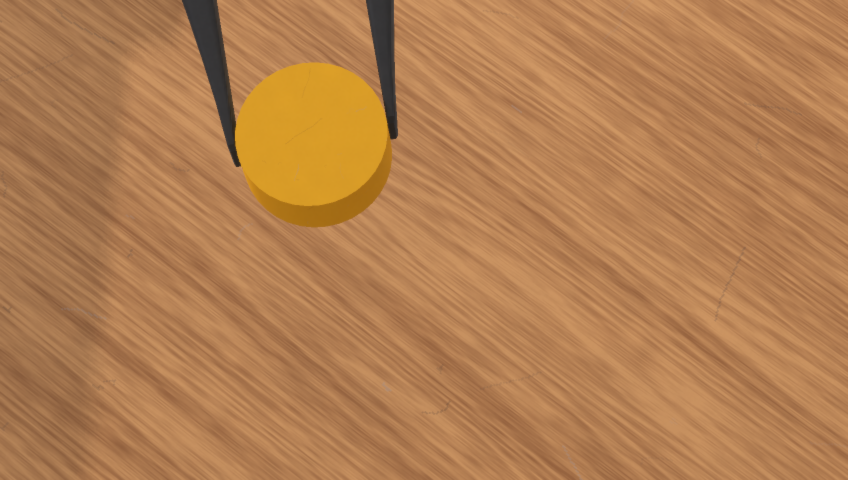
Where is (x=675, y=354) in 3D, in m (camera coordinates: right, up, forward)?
(0.096, -0.044, 1.004)

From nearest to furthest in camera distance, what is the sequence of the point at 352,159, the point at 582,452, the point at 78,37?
the point at 352,159 < the point at 582,452 < the point at 78,37

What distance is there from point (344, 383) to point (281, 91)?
0.755 feet

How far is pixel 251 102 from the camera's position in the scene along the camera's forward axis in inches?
31.24

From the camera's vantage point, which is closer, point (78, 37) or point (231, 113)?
point (231, 113)

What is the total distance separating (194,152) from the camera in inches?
40.95

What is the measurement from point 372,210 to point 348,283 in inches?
1.27

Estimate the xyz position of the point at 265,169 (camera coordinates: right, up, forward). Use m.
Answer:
(-0.048, 0.021, 0.786)

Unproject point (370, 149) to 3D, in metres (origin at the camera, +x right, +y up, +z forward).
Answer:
(-0.016, 0.027, 0.787)

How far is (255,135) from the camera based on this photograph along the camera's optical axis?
790 millimetres

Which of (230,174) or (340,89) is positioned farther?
(230,174)

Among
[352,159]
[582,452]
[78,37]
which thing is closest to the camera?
[352,159]

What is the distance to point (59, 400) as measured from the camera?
3.279 ft

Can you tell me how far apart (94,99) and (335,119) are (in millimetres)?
281

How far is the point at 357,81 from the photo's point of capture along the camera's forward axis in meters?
0.794

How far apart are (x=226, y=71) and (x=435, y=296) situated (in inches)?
8.99

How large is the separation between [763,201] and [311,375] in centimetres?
19.0

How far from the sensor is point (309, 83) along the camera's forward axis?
0.794 metres

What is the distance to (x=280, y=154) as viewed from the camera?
2.584 ft

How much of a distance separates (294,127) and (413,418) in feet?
0.759

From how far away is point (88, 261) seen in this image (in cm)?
102.2

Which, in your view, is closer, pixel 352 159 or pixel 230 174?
pixel 352 159

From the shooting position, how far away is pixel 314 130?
2.590 ft
